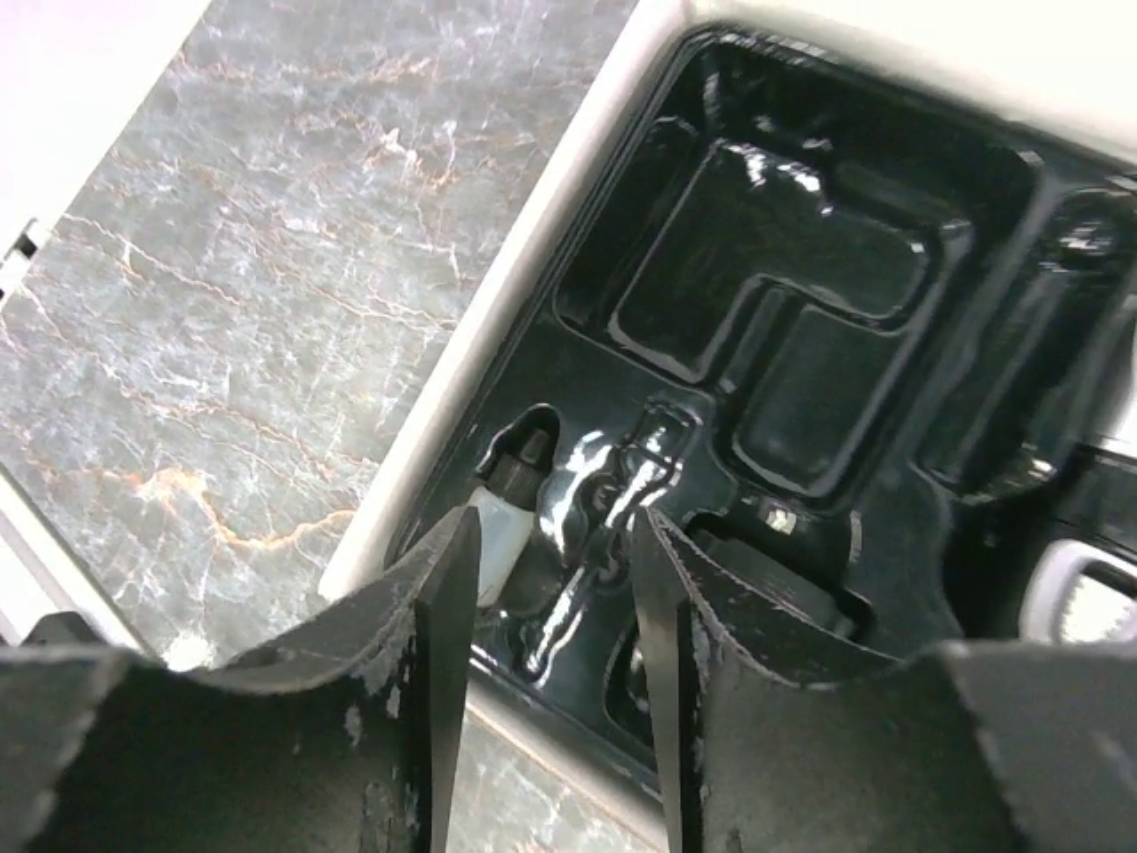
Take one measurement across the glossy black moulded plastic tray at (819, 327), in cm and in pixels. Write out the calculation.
Real span ≈ 14.2 cm
Edges: (539, 281), (1013, 552)
Apparent span = √((1013 - 539)² + (552 - 281)²) = 546 px
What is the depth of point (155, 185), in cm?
31.4
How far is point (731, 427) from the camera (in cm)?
19.6
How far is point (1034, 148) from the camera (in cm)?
17.4
